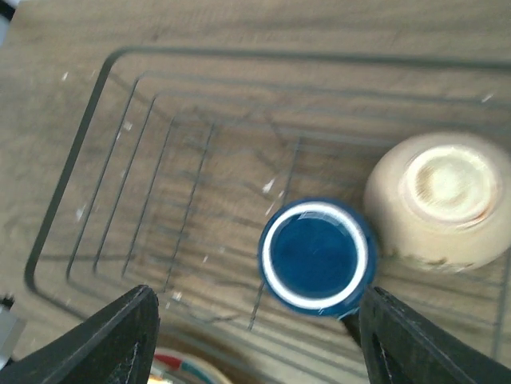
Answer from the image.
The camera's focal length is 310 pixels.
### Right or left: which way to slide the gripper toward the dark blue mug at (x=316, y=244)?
Right.

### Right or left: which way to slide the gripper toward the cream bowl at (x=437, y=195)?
Right.

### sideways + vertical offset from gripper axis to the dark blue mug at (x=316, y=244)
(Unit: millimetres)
Right 40 mm; down 51 mm.

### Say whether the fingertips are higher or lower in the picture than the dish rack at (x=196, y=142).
Lower.

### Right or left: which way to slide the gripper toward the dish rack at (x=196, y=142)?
Left.

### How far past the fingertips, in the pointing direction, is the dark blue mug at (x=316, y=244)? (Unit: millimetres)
107 mm.

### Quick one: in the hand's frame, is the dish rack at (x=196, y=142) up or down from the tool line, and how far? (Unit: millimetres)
Down 38 mm.

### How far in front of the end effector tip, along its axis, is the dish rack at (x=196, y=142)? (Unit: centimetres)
31.1 cm.

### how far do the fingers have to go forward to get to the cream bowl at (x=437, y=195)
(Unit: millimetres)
119 mm.

